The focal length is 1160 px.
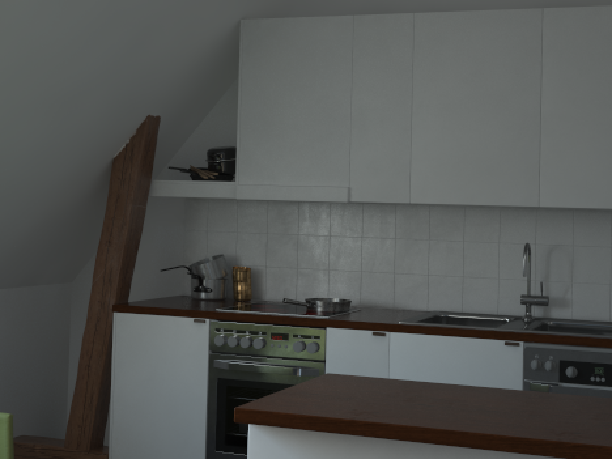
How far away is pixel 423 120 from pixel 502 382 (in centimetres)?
127

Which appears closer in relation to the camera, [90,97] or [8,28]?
[8,28]

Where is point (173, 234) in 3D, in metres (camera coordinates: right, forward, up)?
(-0.74, 6.45, -0.03)

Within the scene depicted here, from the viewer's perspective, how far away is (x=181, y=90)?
232 inches

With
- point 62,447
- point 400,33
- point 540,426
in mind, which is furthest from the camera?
point 62,447

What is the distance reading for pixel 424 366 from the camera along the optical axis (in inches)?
204

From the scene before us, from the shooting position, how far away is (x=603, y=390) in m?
4.89

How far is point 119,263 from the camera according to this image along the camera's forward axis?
5867 mm

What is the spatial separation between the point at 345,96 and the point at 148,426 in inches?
73.5

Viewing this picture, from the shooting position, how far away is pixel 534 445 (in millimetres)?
2707

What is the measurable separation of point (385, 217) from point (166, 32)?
153cm

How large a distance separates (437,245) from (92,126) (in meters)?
1.84

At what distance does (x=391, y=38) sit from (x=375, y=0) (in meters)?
0.58

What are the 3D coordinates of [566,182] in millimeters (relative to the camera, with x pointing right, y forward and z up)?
(1166, 5251, 214)

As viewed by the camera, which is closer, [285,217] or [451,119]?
[451,119]

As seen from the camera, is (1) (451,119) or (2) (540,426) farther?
(1) (451,119)

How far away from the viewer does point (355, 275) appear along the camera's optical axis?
6.08 meters

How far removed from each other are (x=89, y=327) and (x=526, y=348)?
7.31 feet

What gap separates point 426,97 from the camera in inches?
215

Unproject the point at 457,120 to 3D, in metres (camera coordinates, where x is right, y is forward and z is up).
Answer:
(0.70, 5.42, 0.51)

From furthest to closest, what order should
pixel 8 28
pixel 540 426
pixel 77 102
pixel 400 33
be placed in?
pixel 400 33 > pixel 77 102 > pixel 8 28 > pixel 540 426

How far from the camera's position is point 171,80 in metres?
5.72

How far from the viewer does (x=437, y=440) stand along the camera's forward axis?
2784 millimetres
